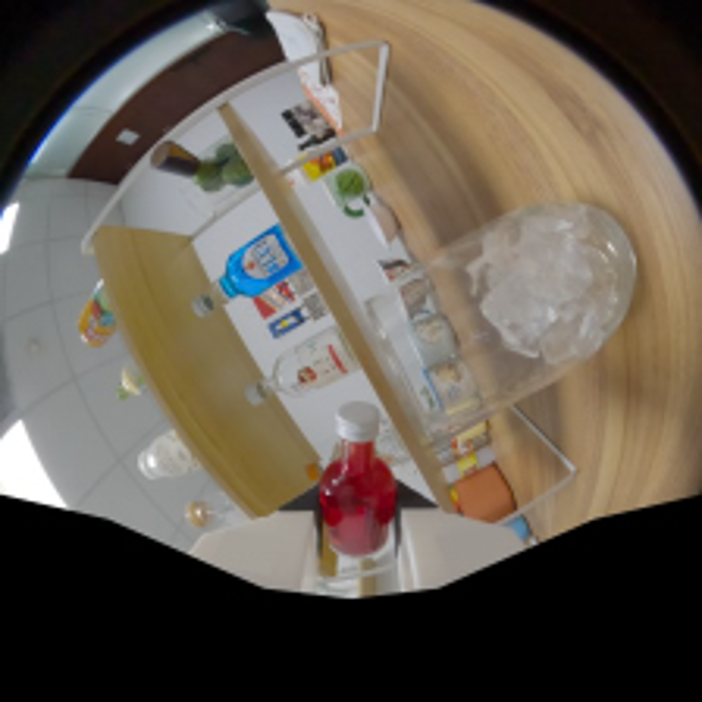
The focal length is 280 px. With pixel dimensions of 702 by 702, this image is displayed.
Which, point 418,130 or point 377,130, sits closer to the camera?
point 418,130

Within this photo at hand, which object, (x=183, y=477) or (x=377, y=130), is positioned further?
(x=183, y=477)

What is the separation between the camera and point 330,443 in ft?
7.247

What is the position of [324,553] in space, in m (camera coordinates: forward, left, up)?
(0.270, 0.033, -0.247)

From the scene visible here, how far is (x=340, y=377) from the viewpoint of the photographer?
0.665 feet

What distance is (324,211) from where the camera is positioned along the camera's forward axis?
5.896ft

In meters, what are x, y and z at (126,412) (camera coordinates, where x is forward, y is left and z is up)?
(1.354, 1.528, -0.404)

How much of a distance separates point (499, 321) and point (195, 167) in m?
0.205

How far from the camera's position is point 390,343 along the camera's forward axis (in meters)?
0.084

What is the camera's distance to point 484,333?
77 mm

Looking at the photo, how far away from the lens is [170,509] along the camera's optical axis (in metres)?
1.263

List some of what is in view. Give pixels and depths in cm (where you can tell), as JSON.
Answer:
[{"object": "red label", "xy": [314, 365], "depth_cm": 19.2}, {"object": "wooden table", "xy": [518, 111]}, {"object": "two-level wooden shelf", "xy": [173, 336], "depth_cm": 23.4}]

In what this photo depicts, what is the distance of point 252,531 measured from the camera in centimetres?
7.5

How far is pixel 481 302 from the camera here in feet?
0.249

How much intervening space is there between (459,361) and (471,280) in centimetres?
2.6

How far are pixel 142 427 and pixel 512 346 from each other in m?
2.080

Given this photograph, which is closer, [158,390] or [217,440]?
[158,390]

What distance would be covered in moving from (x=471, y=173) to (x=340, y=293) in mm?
164
